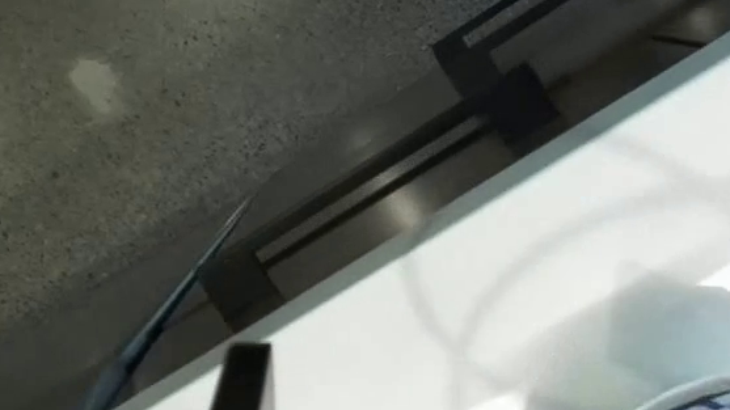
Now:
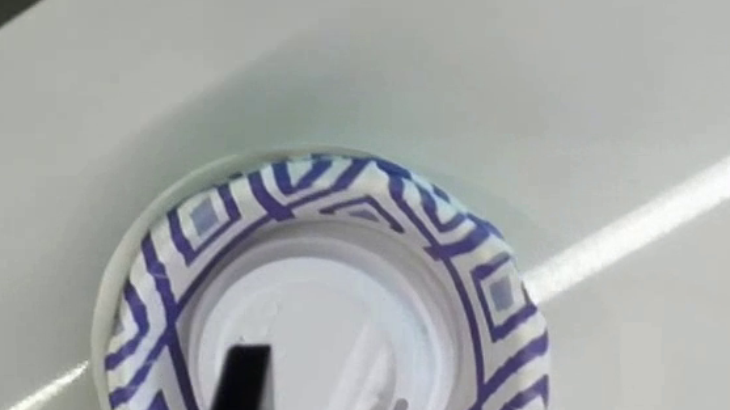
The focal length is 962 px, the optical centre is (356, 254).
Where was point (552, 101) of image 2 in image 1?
out of view
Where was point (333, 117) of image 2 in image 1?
out of view
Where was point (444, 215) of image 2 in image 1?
out of view
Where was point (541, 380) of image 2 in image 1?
out of view
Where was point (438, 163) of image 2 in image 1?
out of view
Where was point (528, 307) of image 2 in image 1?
out of view
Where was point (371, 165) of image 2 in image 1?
out of view
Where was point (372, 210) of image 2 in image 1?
out of view
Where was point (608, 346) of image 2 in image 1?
out of view
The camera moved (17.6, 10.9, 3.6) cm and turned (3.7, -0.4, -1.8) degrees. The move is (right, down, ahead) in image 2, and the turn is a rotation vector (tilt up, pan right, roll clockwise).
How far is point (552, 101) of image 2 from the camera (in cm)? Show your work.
In image 1: out of view, so can't triangulate
Depth by eye: about 37.5 cm
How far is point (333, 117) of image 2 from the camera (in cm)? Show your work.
In image 1: out of view, so can't triangulate
Depth by eye: about 38.1 cm
